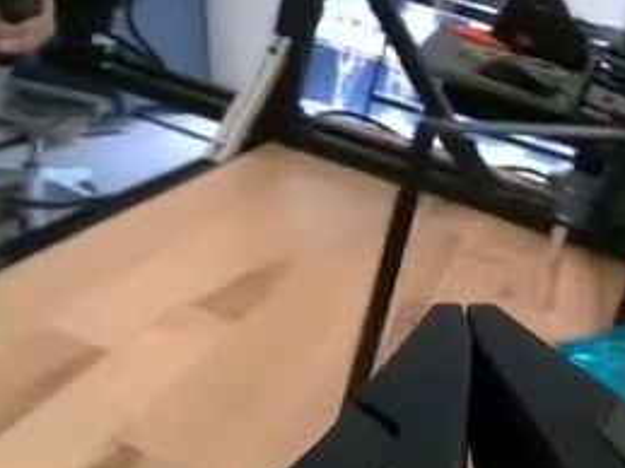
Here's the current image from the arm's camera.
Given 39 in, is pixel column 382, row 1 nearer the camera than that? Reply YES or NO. YES
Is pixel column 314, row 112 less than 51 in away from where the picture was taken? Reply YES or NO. YES
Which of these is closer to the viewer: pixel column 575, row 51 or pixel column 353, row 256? Pixel column 353, row 256
